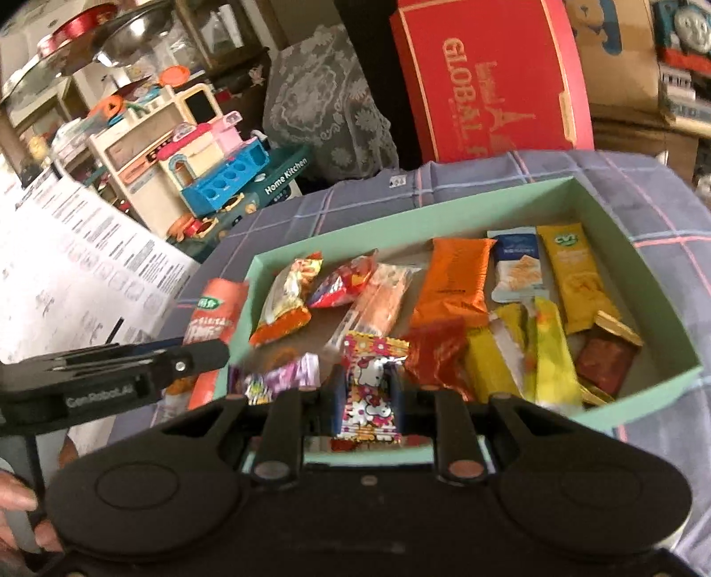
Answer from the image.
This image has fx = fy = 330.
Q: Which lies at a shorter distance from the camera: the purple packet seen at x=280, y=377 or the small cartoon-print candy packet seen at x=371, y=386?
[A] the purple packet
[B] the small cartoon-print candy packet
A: B
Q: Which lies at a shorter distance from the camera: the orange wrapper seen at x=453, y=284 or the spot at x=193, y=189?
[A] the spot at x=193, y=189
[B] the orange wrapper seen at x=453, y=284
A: B
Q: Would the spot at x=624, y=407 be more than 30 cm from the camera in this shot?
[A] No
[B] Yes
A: A
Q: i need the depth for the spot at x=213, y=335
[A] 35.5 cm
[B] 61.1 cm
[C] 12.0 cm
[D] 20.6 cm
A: D
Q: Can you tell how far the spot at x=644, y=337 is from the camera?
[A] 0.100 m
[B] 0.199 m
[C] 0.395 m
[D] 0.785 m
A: B
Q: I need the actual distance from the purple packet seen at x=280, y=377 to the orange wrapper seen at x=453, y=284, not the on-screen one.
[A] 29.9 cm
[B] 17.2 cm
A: B
